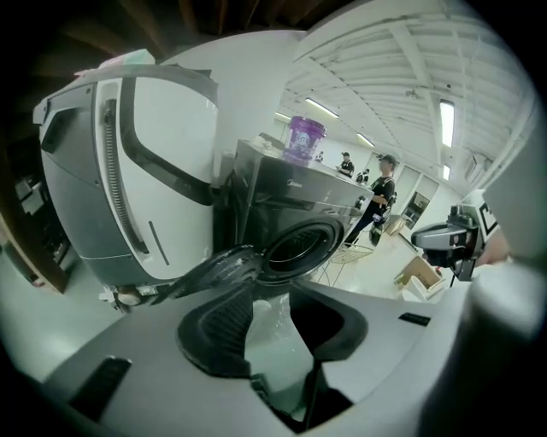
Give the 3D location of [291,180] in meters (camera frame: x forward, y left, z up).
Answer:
(0.331, -0.055, 0.104)

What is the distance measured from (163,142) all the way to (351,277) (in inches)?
87.71

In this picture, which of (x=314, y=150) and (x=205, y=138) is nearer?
(x=205, y=138)

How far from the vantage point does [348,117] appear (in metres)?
3.07

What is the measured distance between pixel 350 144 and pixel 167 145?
6.38 metres

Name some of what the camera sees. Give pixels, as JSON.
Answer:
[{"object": "door", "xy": [209, 271]}]

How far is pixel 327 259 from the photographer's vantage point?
731 mm

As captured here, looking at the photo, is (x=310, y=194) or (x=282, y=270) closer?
(x=310, y=194)

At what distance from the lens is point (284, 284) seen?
727 millimetres

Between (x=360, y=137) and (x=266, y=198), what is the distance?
5.97 meters

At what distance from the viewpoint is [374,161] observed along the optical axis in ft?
13.93

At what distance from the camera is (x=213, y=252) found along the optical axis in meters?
0.72

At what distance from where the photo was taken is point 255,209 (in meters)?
0.36

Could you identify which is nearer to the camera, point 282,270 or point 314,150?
point 314,150

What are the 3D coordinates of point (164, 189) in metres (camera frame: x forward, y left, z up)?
(0.323, 0.322, 0.091)

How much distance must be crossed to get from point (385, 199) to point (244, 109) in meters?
1.98

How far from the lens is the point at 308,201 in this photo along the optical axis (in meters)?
0.39

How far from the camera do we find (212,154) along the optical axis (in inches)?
16.88
